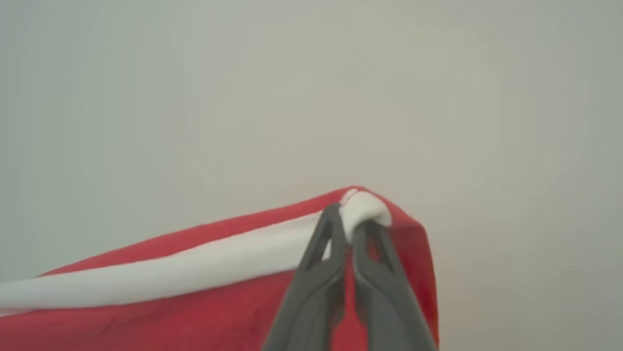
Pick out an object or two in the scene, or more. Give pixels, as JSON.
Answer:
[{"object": "band", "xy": [163, 277]}]

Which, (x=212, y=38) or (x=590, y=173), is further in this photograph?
(x=212, y=38)

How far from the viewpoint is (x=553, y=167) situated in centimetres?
31.2

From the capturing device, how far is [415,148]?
370 mm

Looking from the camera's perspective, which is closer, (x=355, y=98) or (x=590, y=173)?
(x=590, y=173)

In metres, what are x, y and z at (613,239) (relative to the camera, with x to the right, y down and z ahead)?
(0.260, 0.054, 0.289)

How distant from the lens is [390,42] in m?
0.366

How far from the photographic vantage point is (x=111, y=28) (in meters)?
0.474

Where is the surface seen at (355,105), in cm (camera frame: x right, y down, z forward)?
(4.6, -7.1, 39.0)

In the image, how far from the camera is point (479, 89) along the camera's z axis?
33.5 centimetres

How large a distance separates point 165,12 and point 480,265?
1.420ft

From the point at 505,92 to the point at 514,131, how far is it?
3.6cm

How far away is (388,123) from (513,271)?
19.1 centimetres

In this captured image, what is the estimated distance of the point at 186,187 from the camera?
19.03 inches

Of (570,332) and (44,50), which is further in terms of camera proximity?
(44,50)

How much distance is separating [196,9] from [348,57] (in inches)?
7.06

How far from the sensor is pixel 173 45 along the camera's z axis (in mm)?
456

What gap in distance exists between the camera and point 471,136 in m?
0.344
